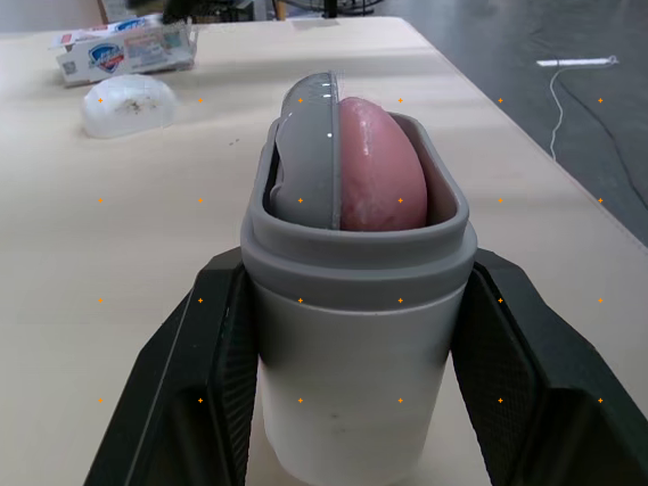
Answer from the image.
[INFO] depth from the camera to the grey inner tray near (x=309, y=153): 2.9 in
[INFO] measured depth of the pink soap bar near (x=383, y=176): 3.0 in
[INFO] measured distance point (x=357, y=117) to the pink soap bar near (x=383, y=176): 0.5 in
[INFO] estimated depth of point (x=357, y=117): 3.2 in
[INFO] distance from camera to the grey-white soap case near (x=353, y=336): 2.8 in
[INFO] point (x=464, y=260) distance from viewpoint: 2.8 in
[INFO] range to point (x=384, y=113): 3.4 in
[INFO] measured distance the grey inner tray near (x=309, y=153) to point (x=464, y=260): 1.2 in
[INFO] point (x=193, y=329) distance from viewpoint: 2.6 in
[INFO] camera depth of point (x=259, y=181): 3.1 in
